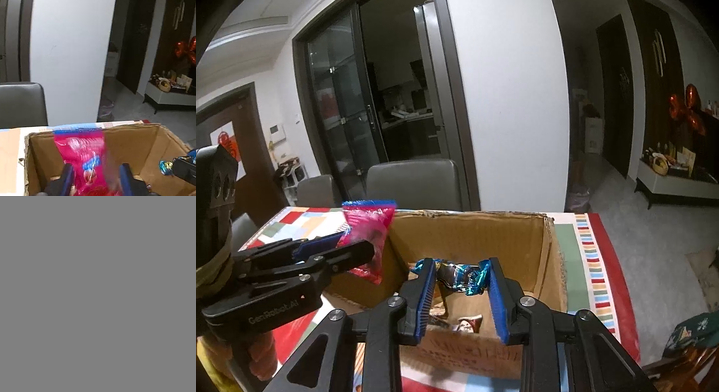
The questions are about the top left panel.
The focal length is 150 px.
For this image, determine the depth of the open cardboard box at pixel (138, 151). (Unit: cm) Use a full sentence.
In camera coordinates, the open cardboard box at pixel (138, 151) has a depth of 27.6 cm.
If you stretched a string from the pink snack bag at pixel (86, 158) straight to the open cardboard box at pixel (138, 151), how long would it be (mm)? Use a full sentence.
Measured in 3D, the distance from the pink snack bag at pixel (86, 158) to the open cardboard box at pixel (138, 151) is 194 mm.
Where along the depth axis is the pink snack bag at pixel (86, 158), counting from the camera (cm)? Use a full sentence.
From the lens, the pink snack bag at pixel (86, 158) is about 11.2 cm away.
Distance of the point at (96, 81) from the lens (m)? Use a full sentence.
Along the camera's viewing axis, the point at (96, 81) is 1.307 m out.
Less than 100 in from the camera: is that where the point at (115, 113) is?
yes
